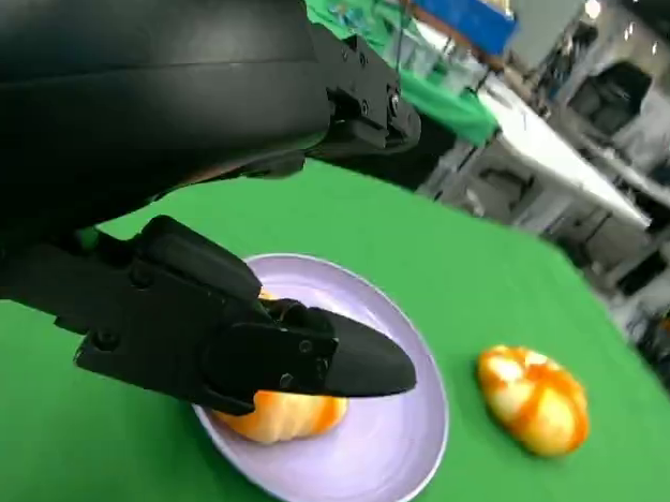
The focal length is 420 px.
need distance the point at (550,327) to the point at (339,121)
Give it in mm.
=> 503 mm.
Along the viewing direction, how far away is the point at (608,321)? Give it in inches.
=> 24.6 in.
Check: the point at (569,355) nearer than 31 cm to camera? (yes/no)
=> No.
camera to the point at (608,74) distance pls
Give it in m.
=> 2.665 m.
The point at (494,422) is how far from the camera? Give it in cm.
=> 35.4 cm.
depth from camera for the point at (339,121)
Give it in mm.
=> 121 mm.
